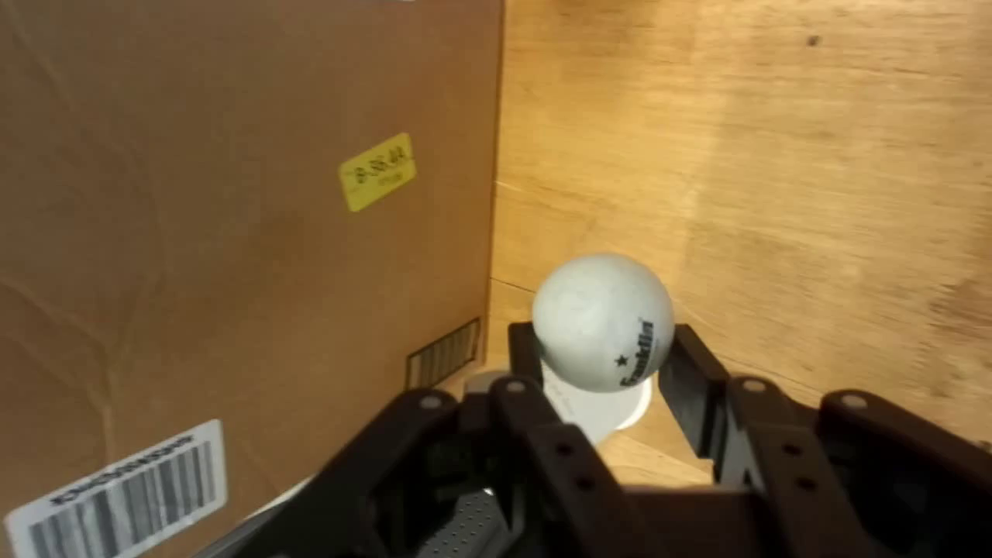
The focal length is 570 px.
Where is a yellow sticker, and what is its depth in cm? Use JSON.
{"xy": [379, 172], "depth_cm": 28.7}
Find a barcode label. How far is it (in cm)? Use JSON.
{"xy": [117, 497], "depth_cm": 22.6}
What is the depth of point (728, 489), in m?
0.098
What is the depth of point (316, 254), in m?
0.268
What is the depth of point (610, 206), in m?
0.337
